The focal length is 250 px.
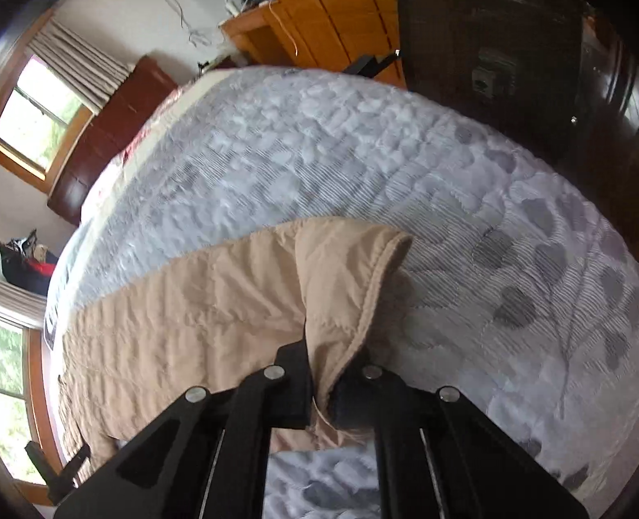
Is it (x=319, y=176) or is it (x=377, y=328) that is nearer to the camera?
(x=377, y=328)

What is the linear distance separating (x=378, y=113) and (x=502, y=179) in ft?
0.276

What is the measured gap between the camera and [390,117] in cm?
13.0

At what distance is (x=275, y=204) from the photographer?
14.1 centimetres

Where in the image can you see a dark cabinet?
[506,77]

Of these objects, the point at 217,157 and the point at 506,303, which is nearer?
the point at 506,303

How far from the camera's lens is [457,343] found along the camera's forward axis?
0.272 feet

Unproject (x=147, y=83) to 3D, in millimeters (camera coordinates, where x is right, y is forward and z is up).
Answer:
(-1583, 1452, 1621)

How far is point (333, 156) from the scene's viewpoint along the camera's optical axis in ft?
0.447

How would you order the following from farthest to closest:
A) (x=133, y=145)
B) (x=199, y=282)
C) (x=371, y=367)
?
(x=133, y=145), (x=199, y=282), (x=371, y=367)

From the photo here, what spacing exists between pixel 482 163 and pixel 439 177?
0.084ft

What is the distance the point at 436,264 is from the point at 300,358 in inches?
2.59

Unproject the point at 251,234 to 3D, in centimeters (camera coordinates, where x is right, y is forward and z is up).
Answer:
(-4.0, 14.3, 1.5)

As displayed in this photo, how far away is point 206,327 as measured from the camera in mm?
136

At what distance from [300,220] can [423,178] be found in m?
0.066

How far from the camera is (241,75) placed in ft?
0.814

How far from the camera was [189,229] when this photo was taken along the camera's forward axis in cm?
17.1

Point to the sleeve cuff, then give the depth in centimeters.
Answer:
(354, 274), 9.1 centimeters

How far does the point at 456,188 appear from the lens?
0.334 ft
